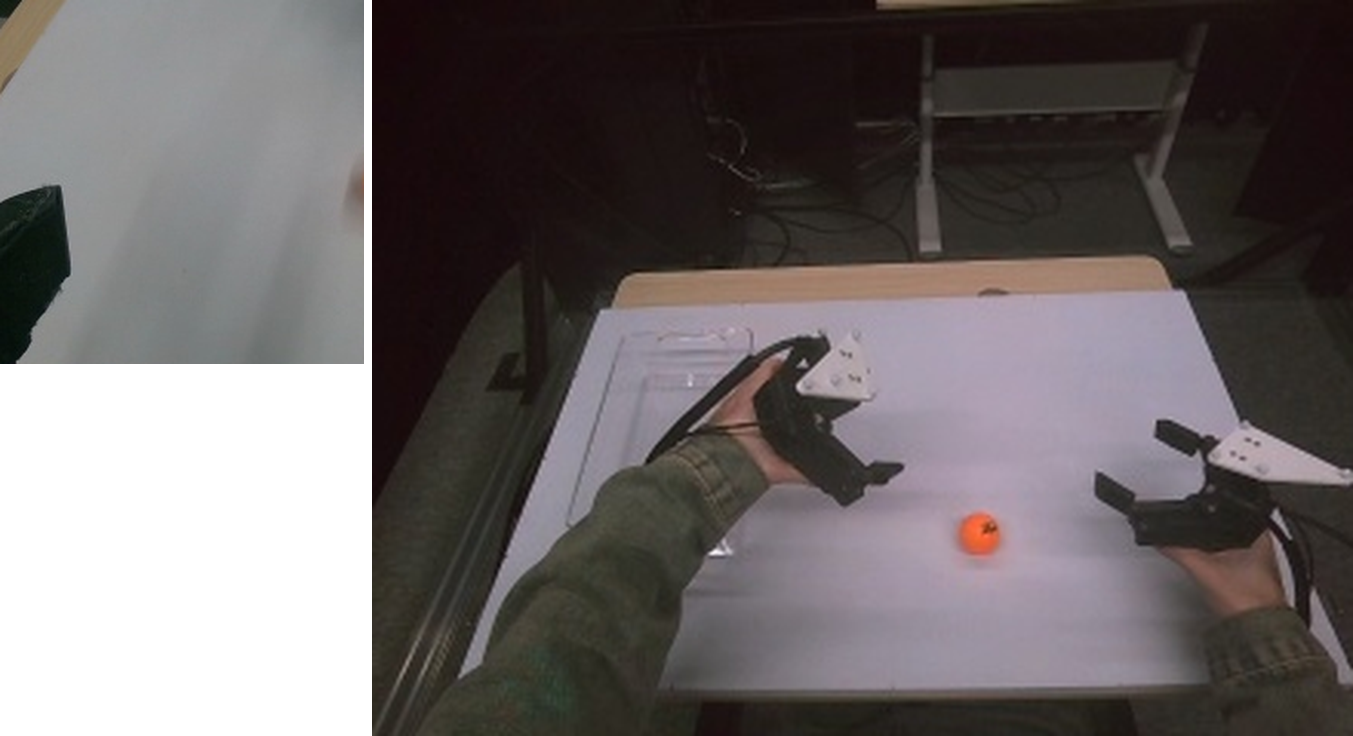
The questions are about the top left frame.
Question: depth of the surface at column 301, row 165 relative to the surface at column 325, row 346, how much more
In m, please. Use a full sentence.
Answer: How much farther the surface at column 301, row 165 is than the surface at column 325, row 346 from the camera: 0.055 m.

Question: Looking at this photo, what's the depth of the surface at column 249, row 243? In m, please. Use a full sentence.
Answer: The distance from the camera to the surface at column 249, row 243 is 0.256 m.

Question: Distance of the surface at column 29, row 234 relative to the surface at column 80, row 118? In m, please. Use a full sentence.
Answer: distance from the surface at column 80, row 118 to the surface at column 29, row 234 is roughly 0.297 m

